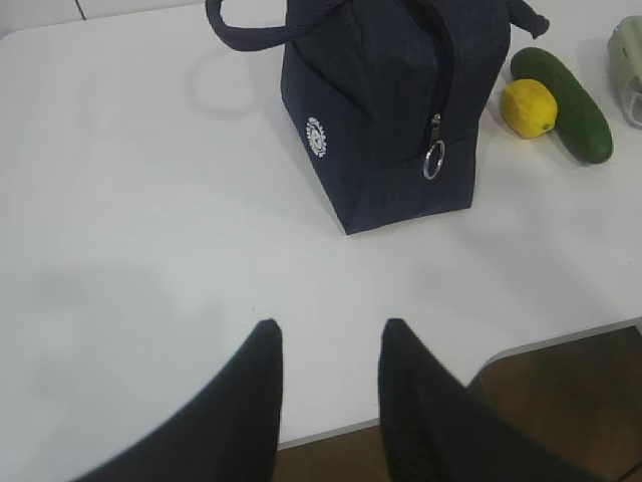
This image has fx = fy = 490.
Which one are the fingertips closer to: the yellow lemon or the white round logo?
white round logo

